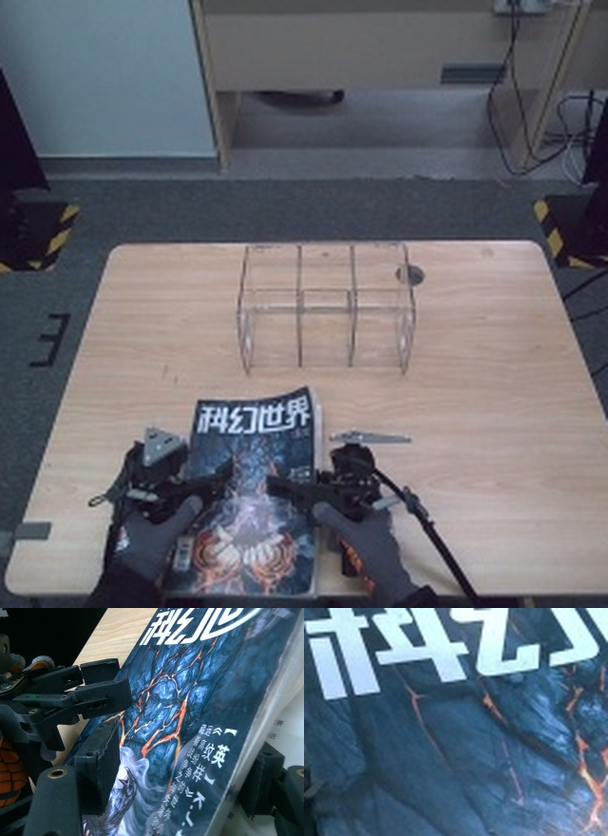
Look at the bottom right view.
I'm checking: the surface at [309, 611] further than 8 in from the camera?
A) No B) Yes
A
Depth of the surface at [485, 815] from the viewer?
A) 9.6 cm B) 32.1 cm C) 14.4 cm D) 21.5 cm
A
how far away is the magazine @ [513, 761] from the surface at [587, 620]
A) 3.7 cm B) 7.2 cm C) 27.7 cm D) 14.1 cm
B
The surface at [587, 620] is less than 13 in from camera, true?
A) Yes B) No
A
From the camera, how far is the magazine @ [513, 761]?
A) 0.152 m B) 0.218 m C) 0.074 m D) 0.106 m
D
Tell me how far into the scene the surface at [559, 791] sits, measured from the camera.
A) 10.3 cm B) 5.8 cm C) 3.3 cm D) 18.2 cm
A
